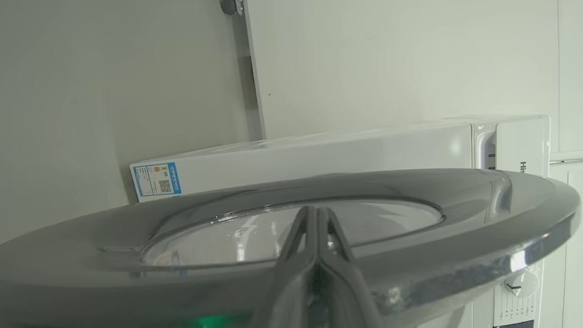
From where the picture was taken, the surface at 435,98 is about 823 mm away.
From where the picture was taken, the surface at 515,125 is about 407 mm away.
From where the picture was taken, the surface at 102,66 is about 645 mm away.
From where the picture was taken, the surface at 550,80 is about 754 mm away.
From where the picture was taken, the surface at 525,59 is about 765 mm away.
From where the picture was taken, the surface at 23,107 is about 494 mm away.
